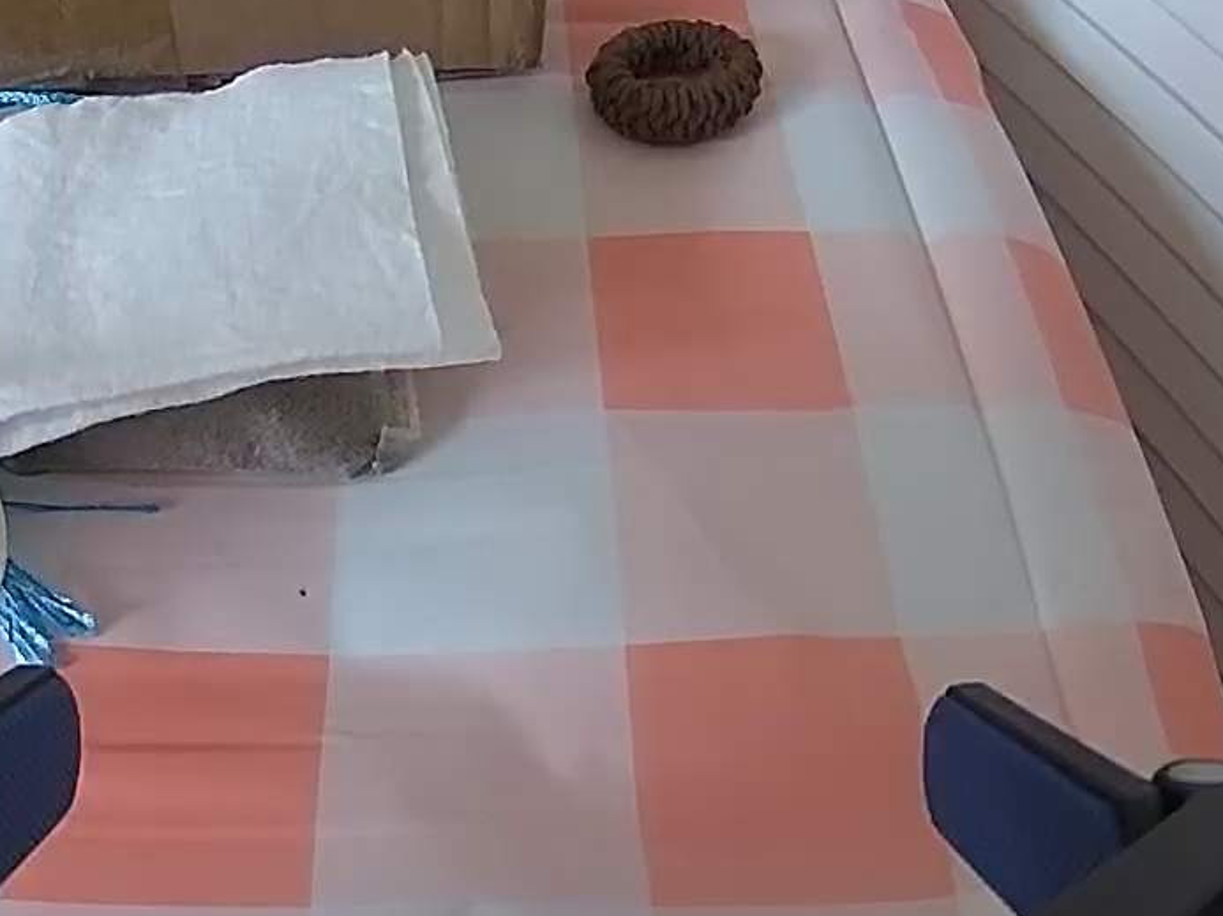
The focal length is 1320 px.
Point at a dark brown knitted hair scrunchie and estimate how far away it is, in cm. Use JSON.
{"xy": [676, 83], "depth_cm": 33.9}
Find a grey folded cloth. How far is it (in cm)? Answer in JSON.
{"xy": [270, 431], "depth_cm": 27.0}
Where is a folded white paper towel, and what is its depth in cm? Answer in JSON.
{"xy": [200, 251], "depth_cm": 26.1}
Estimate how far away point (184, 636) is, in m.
0.248
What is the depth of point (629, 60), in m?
0.347
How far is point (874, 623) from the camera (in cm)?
25.4
